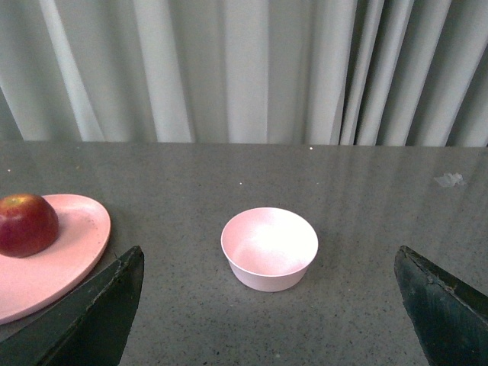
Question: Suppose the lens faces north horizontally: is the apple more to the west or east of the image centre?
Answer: West

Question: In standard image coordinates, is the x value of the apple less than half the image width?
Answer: Yes

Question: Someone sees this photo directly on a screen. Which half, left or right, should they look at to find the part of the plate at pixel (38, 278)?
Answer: Left

